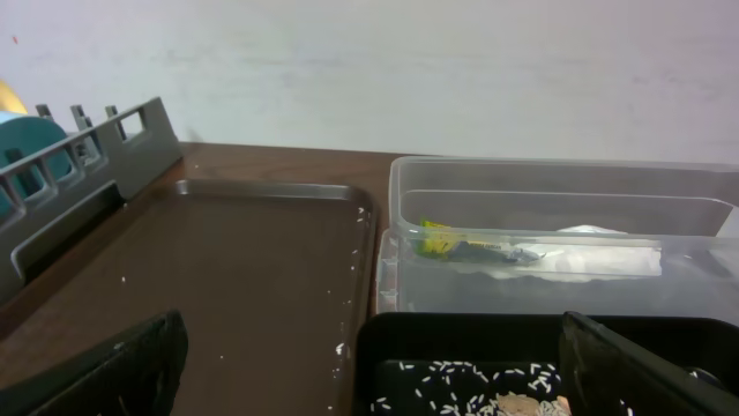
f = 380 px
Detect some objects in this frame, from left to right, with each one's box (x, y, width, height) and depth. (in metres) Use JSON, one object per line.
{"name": "brown baking tray", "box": [0, 180, 378, 236], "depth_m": 0.351}
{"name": "black plastic tray", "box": [353, 313, 386, 102], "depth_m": 0.277}
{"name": "clear plastic container", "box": [376, 157, 363, 168], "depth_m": 0.383}

